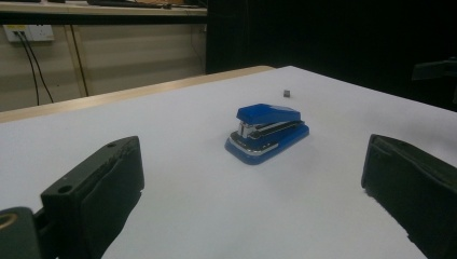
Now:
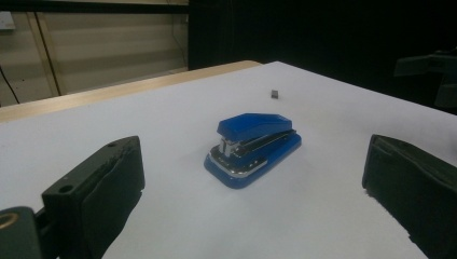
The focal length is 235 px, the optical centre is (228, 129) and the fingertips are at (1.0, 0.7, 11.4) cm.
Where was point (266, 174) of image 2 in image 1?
[278, 155]
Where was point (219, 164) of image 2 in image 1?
[237, 145]
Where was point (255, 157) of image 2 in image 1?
[268, 140]
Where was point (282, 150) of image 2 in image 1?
[292, 137]
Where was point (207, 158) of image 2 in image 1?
[227, 141]
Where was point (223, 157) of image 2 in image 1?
[241, 140]
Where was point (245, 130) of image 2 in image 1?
[260, 115]
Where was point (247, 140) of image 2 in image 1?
[261, 125]
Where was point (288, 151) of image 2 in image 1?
[297, 138]
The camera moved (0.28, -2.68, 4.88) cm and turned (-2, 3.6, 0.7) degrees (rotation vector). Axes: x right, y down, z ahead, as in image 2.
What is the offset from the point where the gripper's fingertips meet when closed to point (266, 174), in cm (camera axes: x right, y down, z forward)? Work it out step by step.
Same point in image 1: (278, 155)
Lens distortion: small
Corrected for the turn = (278, 155) rotated by (2, -3.6, -0.7) degrees = (263, 146)
Disparity in y = 146 − 174 = -28 px
Pixels from centre = 146 − 129 = 17 px
Depth = (focal length × move down − pixels from centre × move ahead) ÷ disparity = (235 × (-2.68) − 17 × 4.88) ÷ (-28) = (-629.8 − 82.96) ÷ (-28) = -712.76 ÷ (-28) = 25.5 cm
Right of the camera = (x − centre x) × depth ÷ focal length = (266 − 228) × 25.5 ÷ 235 = 4.1 cm
Down from the camera = (y − centre y) × depth ÷ focal length = (174 − 129) × 25.5 ÷ 235 = 4.9 cm
From the fingertips = (right, down, depth) − fingertips = (4.1, 4.9, 25.5) − (1.0, 0.7, 11.4) = (3.1, 4.2, 14.1) cm
Between the fingers? no
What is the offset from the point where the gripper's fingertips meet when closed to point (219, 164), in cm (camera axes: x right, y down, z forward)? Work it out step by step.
Same point in image 1: (237, 145)
Lens distortion: small
Corrected for the turn = (237, 145) rotated by (2, -3.6, -0.7) degrees = (222, 137)
Disparity in y = 137 − 164 = -27 px
Pixels from centre = 137 − 129 = 8 px
Depth = (focal length × move down − pixels from centre × move ahead) ÷ disparity = (235 × (-2.68) − 8 × 4.88) ÷ (-27) = (-629.8 − 39.04) ÷ (-27) = -668.84 ÷ (-27) = 24.8 cm
Right of the camera = (x − centre x) × depth ÷ focal length = (219 − 228) × 24.8 ÷ 235 = -0.9 cm
Down from the camera = (y − centre y) × depth ÷ focal length = (164 − 129) × 24.8 ÷ 235 = 3.7 cm
From the fingertips = (right, down, depth) − fingertips = (-0.9, 3.7, 24.8) − (1.0, 0.7, 11.4) = (-1.9, 3.0, 13.4) cm
Between the fingers? no
